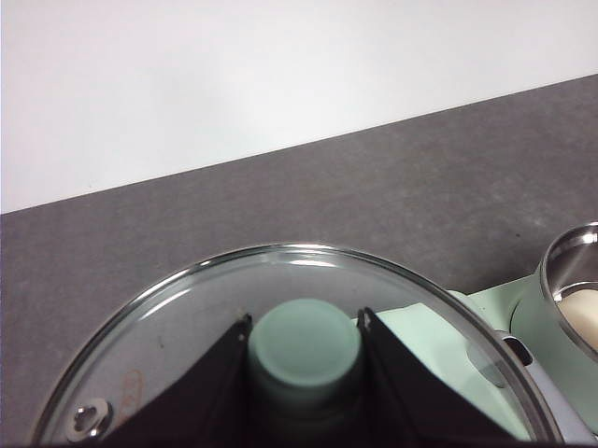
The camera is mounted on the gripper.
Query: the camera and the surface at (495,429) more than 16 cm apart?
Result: no
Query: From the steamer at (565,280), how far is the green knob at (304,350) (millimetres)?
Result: 368 mm
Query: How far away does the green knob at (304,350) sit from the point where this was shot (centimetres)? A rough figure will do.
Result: 10 cm
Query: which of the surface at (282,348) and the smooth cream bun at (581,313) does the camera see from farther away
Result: the smooth cream bun at (581,313)
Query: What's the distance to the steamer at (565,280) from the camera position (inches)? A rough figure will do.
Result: 15 in
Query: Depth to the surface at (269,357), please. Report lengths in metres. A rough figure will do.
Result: 0.10 m
